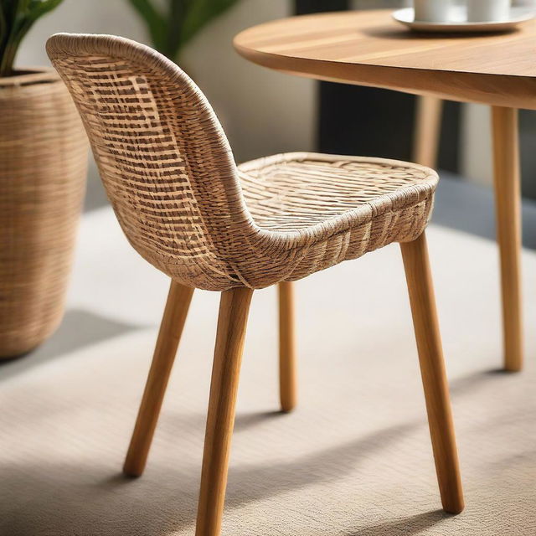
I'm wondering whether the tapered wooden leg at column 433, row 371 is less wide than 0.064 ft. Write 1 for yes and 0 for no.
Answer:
0
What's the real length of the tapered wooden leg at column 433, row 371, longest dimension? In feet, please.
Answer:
1.5 ft
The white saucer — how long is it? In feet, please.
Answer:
0.8 ft
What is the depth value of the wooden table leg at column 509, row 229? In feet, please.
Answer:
8.7 ft
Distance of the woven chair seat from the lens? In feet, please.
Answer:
7.0 ft
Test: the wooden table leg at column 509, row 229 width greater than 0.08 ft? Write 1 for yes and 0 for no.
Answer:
1
